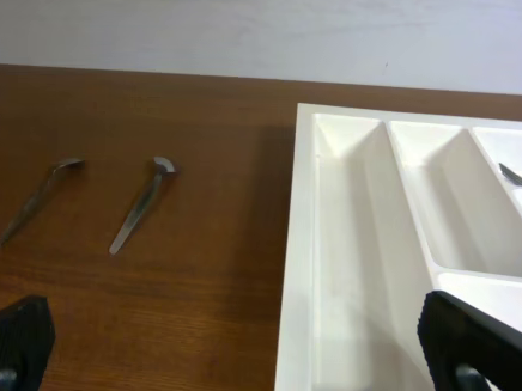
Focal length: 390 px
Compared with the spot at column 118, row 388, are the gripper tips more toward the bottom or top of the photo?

Top

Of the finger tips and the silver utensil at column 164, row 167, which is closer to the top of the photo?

The silver utensil at column 164, row 167

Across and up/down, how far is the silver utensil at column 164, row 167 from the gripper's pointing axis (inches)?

left 3, down 4

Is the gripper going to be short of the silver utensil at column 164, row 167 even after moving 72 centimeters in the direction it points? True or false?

False

